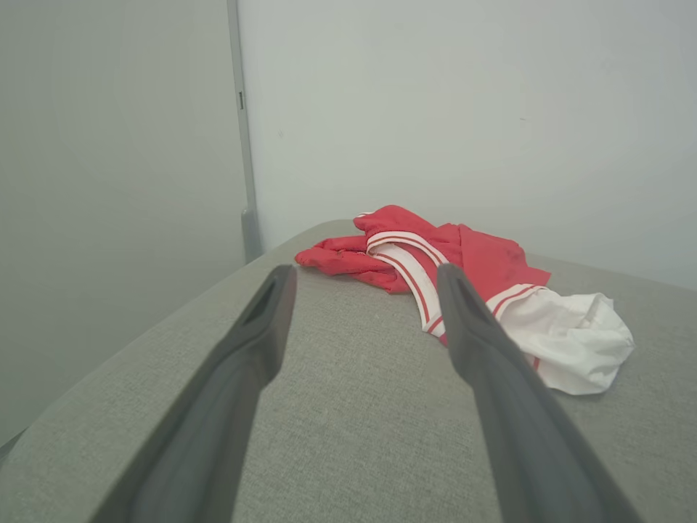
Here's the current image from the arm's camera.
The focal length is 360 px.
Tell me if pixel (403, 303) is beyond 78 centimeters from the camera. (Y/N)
N.

